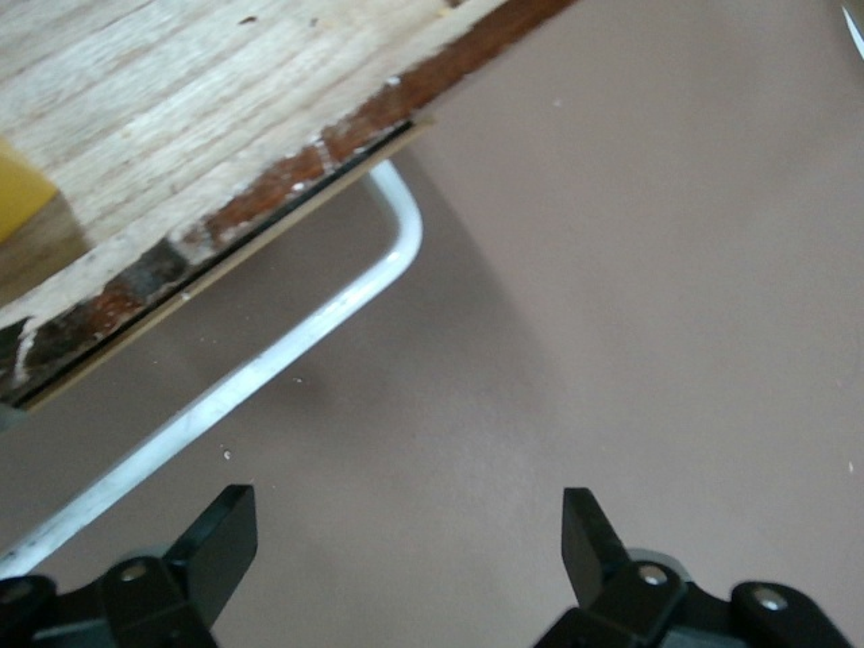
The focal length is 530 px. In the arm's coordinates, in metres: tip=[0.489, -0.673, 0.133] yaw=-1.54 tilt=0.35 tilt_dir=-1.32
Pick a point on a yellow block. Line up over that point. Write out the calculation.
Yellow block: at (24, 189)
Spot straight below the gripper: (335, 437)
Offset right in the picture ≈ -0.104 m
Offset up in the picture ≈ 0.104 m
Picture right, in the arm's axes = (cos(yaw), sin(yaw)) = (cos(-1.54), sin(-1.54)) = (0.031, -1.000)
Picture up, in the arm's axes = (-sin(yaw), cos(yaw)) = (1.000, 0.031)
Move = offset right × picture right + offset up × picture up = -0.104 × (0.031, -1.000) + 0.104 × (1.000, 0.031) = (0.101, 0.107) m
Target = tip + move = (0.489, -0.673) + (0.101, 0.107) = (0.590, -0.566) m
Length of the move = √(0.101² + 0.107²) = 0.147 m
Lined up before the move (within 0.02 m)? 0.147 ≥ 0.02, so no
